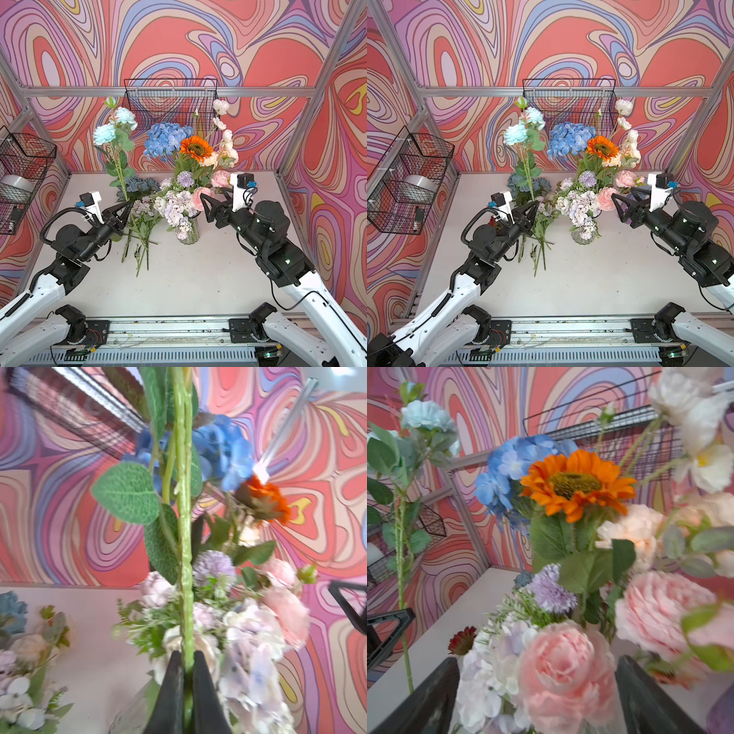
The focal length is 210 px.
Left or right: where is the pink peony at <560, 672> relative to the jaws? Answer: right
Need depth of the pink peony at <560, 672> from the camera. Answer: 145 mm
If I want the jaws centered on the pink peony at <560, 672> vertically in the wrist view, how far up or down do I go? Answer: 50 mm down
